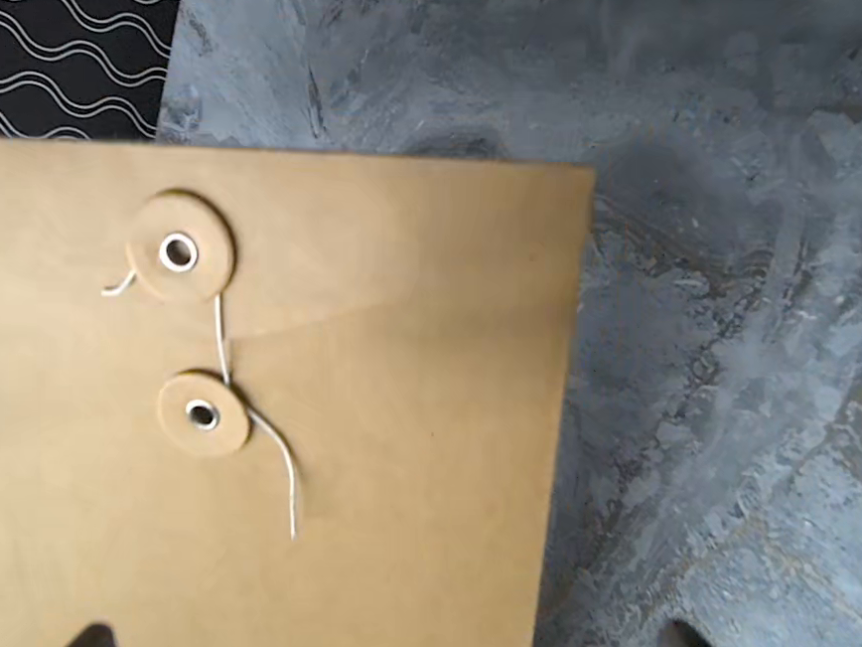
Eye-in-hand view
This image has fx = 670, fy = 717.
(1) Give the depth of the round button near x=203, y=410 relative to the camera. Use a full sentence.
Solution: The depth of the round button near x=203, y=410 is 16.6 centimeters.
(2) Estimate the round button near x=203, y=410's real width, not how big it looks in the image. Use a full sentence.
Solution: Side to side, the width of the round button near x=203, y=410 is about 2.3 centimeters.
